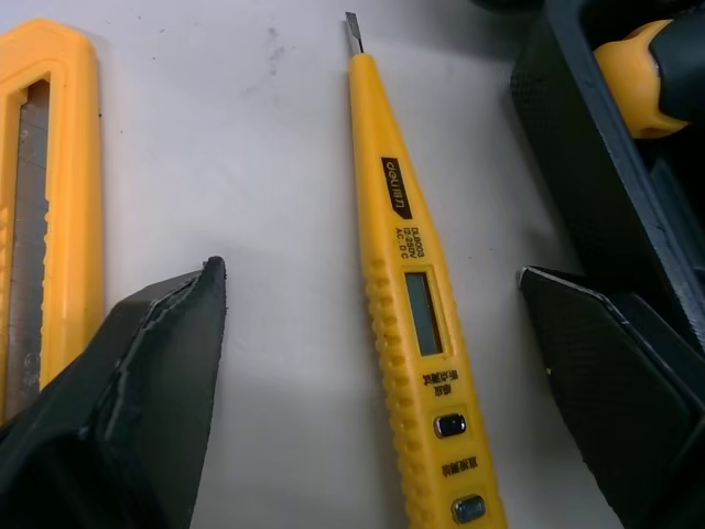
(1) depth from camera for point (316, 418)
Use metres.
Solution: 0.093 m
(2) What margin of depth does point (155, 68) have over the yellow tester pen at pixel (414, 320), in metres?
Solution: 0.029 m
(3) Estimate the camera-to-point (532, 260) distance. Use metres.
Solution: 0.107 m
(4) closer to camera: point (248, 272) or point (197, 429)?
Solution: point (197, 429)
